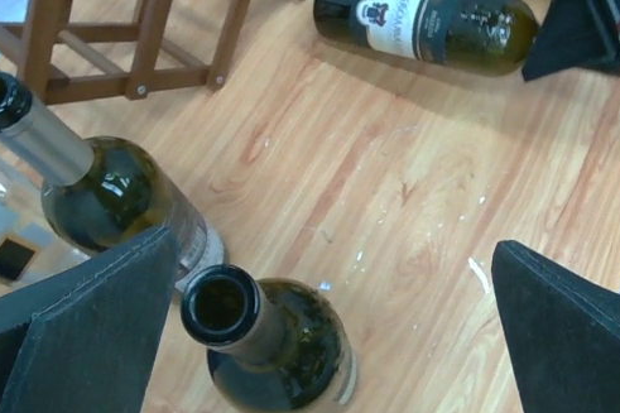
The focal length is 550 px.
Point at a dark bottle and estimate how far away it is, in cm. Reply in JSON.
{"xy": [107, 193], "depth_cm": 31.9}
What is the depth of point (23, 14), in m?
0.667
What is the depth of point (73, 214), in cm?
31.7
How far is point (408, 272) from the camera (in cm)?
48.6
